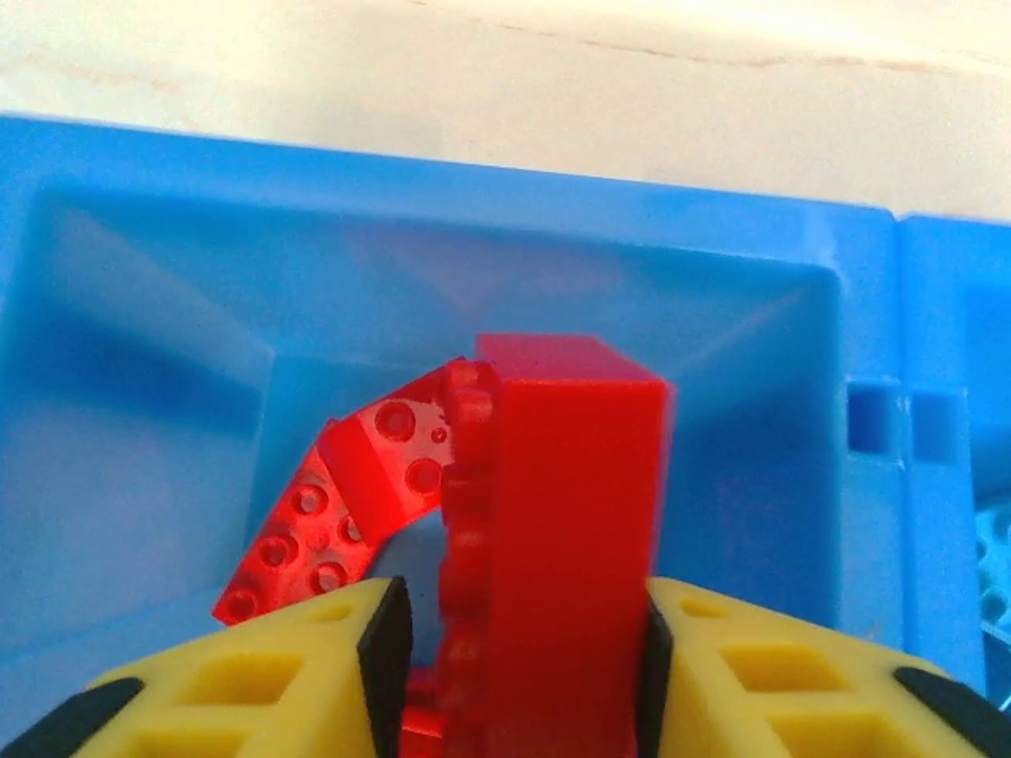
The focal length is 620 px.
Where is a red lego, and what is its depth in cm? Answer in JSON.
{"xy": [553, 488], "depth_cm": 7.6}
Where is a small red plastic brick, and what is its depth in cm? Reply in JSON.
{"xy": [384, 454], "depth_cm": 16.7}
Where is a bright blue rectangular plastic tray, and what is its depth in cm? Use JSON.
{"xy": [209, 296], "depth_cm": 14.2}
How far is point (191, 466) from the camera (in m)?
0.159
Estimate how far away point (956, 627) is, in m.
0.094
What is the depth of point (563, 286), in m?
0.121
